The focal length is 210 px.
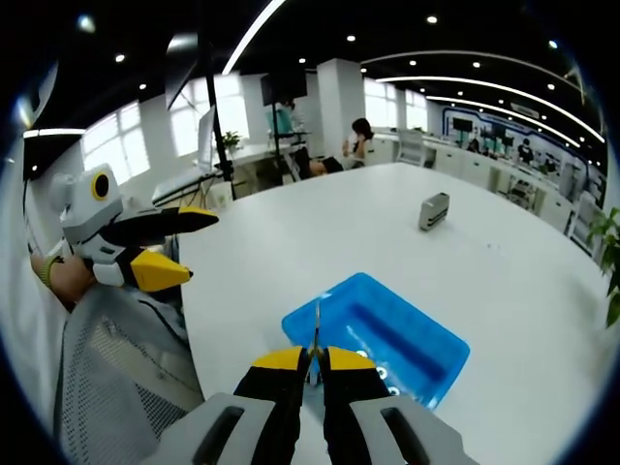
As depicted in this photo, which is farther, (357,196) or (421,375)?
(357,196)

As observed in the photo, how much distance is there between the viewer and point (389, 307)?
8.65 inches

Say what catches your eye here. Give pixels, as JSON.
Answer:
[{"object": "tweezers", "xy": [316, 338]}]

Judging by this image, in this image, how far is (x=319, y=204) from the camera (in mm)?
568

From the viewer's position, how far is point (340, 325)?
24.4cm

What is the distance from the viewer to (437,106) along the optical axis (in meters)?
4.998

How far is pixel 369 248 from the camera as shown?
38.0 centimetres

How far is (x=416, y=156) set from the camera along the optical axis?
2.349m

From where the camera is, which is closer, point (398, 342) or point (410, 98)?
point (398, 342)

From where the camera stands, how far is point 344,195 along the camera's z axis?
0.618 metres

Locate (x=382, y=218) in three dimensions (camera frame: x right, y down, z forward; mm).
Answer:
(170, -72, 476)

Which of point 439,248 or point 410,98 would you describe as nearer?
point 439,248

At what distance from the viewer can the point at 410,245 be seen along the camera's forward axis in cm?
37.8

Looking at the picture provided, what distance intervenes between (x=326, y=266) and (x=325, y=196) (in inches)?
13.11

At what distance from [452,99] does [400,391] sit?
740.5 centimetres

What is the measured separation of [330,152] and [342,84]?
4.863 feet

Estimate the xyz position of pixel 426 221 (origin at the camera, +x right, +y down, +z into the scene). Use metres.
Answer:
(0.252, -0.059, 0.400)

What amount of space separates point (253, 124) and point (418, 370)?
4.490 meters
